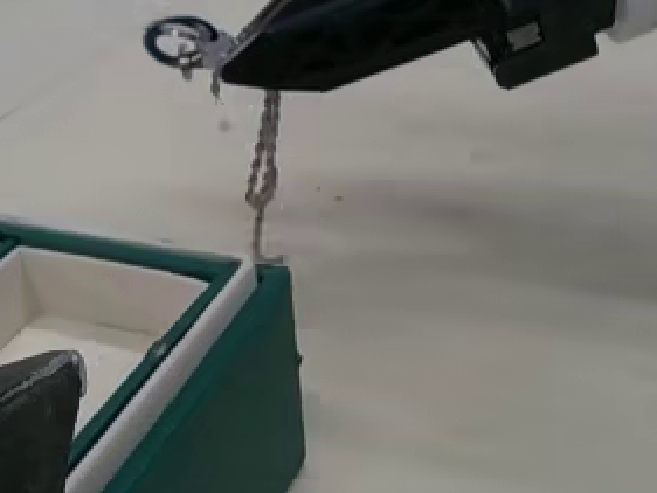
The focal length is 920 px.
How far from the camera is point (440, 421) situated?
23.8 cm

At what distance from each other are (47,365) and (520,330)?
7.66 inches

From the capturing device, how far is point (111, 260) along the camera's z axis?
20.5 centimetres

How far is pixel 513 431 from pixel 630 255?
3.63 inches

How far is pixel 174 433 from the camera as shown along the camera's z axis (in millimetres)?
161

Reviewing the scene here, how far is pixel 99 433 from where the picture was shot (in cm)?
15.2

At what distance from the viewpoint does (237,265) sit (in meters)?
0.196

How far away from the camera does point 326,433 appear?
0.782 ft

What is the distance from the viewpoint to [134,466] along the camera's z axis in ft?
0.497

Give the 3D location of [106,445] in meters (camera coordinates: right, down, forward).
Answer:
(-0.036, 0.032, 0.147)

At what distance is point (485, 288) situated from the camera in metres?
0.287

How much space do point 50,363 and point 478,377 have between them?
17.3 centimetres

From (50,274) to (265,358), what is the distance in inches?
2.20

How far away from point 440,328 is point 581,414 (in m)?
0.050

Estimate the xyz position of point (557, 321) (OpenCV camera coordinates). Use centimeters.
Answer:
(6.7, 2.2, 27.0)

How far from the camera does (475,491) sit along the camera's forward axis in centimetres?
21.8

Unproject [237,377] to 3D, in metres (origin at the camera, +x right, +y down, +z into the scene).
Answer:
(-0.018, 0.026, 0.184)
